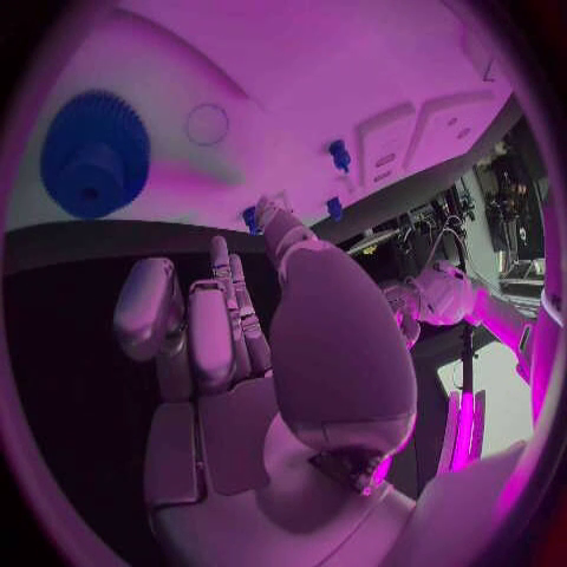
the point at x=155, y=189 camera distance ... 8.5 centimeters
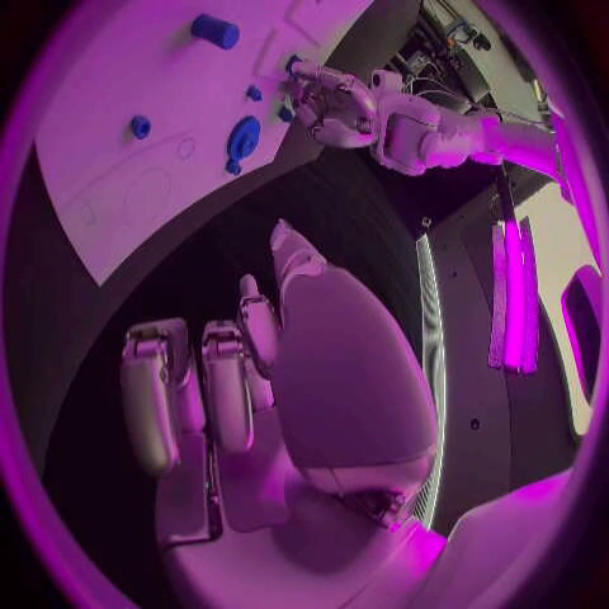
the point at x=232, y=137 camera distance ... 18.9 centimeters
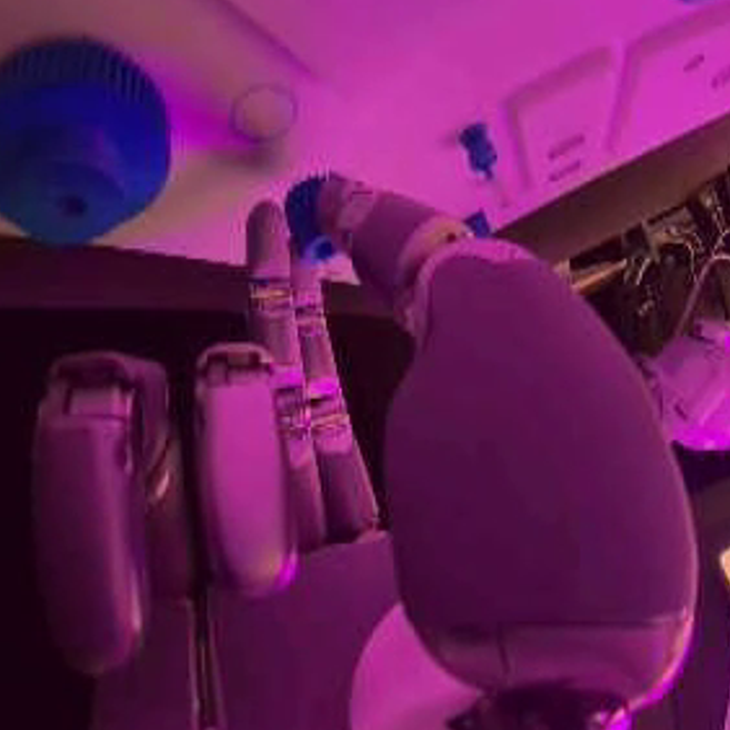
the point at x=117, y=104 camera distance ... 6.5 centimeters
